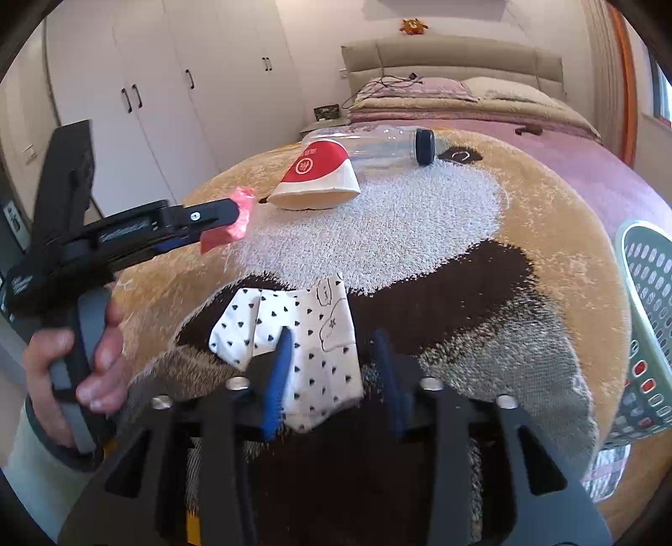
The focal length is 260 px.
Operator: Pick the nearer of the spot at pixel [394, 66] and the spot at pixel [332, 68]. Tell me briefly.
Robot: Pretty sure it's the spot at pixel [394, 66].
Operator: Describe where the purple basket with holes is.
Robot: The basket is green, not purple; it's at the right edge.
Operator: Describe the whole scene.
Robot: A bedroom is seen over a round rug in tan, brown and grey, with a red and white paper cup, a clear bottle and a white cloth-like item with dark hearts lying on it. A hand at the left holds a black gripping tool with something pink in its tip, and a green basket stands at the right. Behind are white wardrobes and a bed with a pinkish cover and a beige headboard.
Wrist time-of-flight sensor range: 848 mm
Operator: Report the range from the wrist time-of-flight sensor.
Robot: The wrist time-of-flight sensor reads 848 mm.
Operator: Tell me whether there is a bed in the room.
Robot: Yes, there is a bed.
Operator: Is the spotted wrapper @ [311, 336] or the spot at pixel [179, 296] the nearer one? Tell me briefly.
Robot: The spotted wrapper @ [311, 336] is closer.
